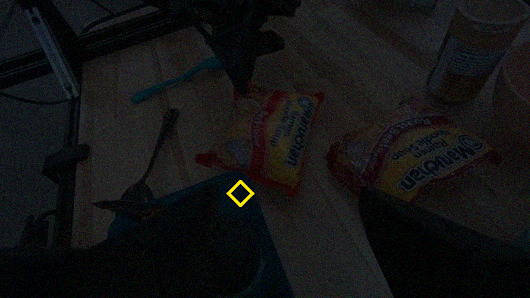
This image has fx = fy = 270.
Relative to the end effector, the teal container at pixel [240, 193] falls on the left.
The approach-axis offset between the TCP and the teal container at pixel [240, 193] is 11.7 cm.
